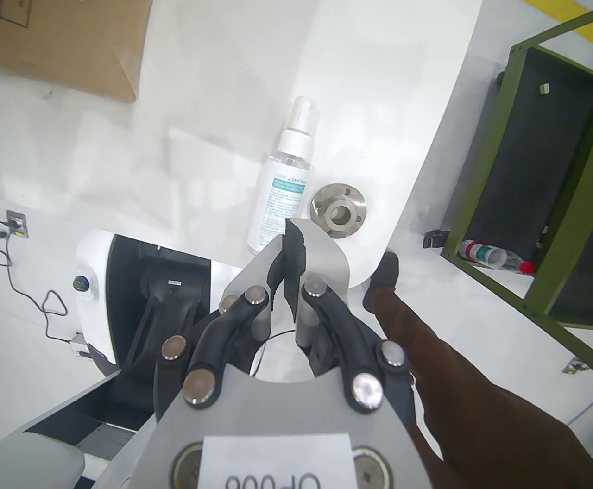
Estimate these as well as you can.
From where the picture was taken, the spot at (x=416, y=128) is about 20 centimeters away.
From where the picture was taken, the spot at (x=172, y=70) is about 19 centimeters away.
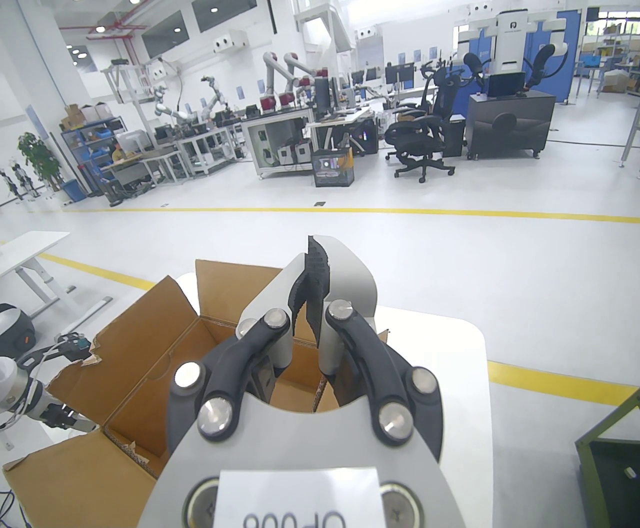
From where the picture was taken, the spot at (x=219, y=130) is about 467 centimeters away.
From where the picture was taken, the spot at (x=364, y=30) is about 507 centimeters away.
